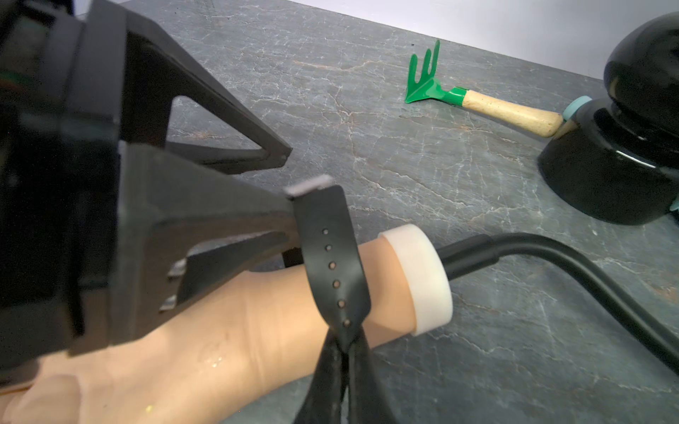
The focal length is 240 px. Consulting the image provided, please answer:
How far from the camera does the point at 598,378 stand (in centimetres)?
12.8

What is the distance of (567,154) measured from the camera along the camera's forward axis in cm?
19.1

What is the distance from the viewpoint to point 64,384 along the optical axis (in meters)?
0.081

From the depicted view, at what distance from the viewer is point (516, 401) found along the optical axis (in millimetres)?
122

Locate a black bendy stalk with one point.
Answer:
(551, 253)

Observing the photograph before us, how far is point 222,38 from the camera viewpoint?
14.51 inches

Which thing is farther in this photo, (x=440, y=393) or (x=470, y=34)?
(x=470, y=34)

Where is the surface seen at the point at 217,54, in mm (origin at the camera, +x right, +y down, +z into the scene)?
(-175, -204, 339)

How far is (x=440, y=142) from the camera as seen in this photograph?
0.236 meters

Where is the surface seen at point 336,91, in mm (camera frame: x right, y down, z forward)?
(-4, -130, 287)

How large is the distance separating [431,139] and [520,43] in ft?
0.817

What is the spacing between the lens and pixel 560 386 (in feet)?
0.412

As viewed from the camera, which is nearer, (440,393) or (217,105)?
(217,105)

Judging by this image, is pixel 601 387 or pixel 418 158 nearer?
pixel 601 387

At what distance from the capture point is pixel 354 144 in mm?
233

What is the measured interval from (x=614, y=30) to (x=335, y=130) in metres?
0.365

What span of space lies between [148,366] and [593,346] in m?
0.222

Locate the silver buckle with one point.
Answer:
(309, 185)

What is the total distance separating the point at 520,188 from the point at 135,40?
258mm
